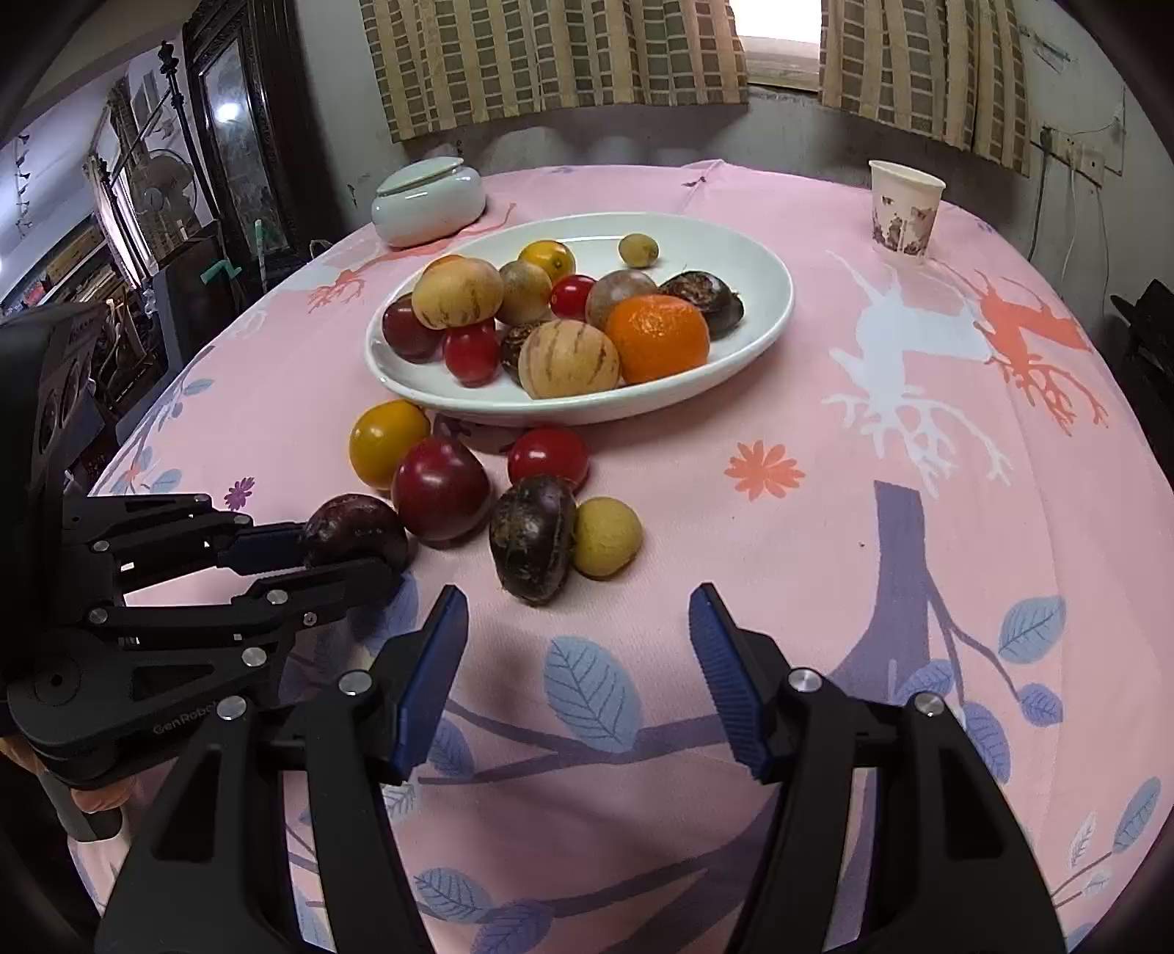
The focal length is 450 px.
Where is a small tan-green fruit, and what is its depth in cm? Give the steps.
Location: (606, 536)
Edges: (607, 579), (611, 497)
Size in the image = √((611 - 607)² + (579 - 497)²) = 82 px
True size ≈ 2.8 cm
Depth = focal length × true size / size in the image = 450 × 2.8 / 82 = 15.4 cm
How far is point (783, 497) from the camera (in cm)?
16.7
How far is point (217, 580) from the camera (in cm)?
18.0
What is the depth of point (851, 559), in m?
0.145
